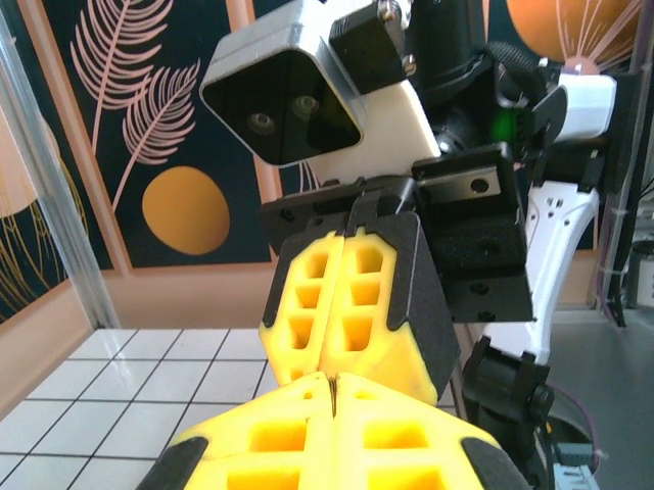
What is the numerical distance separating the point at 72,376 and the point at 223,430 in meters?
0.808

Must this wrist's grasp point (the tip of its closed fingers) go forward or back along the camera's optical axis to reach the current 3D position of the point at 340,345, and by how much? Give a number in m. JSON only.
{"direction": "forward", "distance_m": 0.019}

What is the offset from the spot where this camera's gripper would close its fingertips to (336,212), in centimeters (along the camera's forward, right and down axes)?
(5.8, 0.3, -4.7)

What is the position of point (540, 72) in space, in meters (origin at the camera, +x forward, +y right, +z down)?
(0.236, 0.127, -0.103)

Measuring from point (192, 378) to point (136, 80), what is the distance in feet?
1.707

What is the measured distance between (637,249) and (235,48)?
0.804 metres

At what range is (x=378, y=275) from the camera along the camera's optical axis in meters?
0.119

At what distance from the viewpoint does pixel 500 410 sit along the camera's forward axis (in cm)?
42.6

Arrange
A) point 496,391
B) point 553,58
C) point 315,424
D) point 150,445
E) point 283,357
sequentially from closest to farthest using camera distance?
point 315,424
point 283,357
point 496,391
point 150,445
point 553,58

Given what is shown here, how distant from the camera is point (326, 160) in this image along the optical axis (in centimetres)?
15.9

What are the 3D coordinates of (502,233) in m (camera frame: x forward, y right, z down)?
(0.142, 0.062, -0.005)

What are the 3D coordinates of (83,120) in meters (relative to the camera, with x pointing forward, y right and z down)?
(0.735, -0.443, -0.232)

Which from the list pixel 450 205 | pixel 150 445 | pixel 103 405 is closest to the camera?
pixel 450 205

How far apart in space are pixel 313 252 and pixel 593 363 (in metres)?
0.651

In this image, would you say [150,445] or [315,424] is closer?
[315,424]

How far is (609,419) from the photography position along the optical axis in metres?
0.519

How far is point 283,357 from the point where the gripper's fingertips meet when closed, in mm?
28

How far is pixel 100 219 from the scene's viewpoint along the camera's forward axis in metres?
0.816

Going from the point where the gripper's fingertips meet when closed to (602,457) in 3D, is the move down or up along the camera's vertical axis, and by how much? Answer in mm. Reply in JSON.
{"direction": "down", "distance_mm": 214}

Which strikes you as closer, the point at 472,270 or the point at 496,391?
the point at 472,270

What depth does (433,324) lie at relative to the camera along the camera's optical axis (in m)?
0.121

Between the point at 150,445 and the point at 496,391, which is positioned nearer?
the point at 496,391

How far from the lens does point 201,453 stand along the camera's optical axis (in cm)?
6.0

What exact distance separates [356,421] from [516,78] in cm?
22.9

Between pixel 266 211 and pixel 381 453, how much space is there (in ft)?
0.402

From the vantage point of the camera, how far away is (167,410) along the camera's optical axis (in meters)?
0.615

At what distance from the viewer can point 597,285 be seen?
2.342ft
